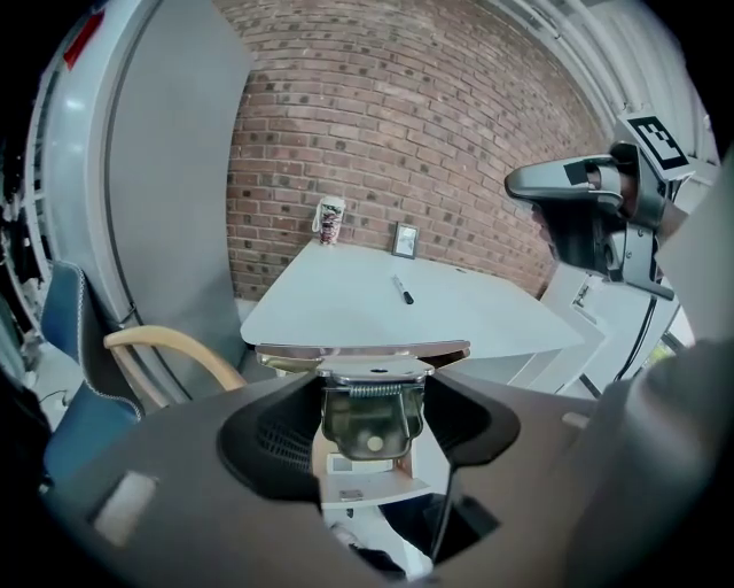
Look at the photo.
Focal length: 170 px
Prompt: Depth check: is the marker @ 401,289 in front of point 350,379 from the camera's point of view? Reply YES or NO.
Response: NO

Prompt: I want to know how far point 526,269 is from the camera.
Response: 98.1 cm

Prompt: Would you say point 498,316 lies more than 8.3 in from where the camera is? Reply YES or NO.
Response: YES

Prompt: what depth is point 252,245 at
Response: 69.9 cm

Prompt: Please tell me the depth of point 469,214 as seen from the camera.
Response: 75.1 cm

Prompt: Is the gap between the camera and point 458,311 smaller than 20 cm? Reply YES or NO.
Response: NO

